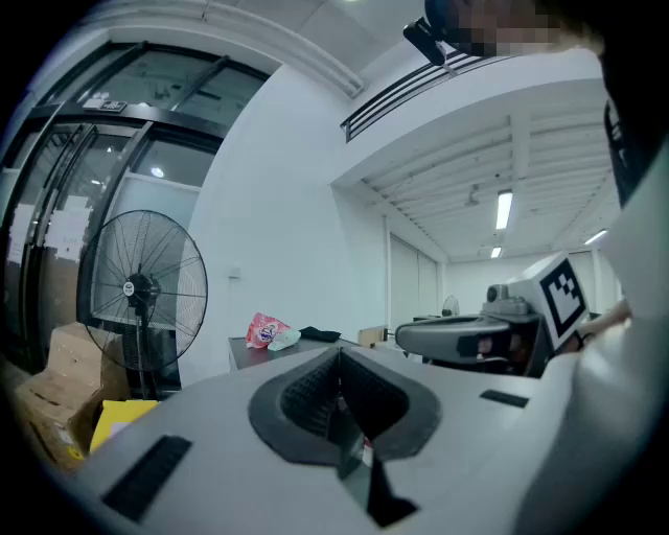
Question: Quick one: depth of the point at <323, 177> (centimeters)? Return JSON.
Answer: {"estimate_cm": 167.8}

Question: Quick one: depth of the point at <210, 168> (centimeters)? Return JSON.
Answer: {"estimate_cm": 91.0}

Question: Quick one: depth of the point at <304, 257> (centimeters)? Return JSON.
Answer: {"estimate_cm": 143.7}

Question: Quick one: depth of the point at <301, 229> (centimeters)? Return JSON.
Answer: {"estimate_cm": 143.5}

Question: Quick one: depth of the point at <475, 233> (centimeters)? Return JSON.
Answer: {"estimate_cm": 288.6}

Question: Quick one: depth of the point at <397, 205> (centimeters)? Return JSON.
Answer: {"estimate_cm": 248.5}

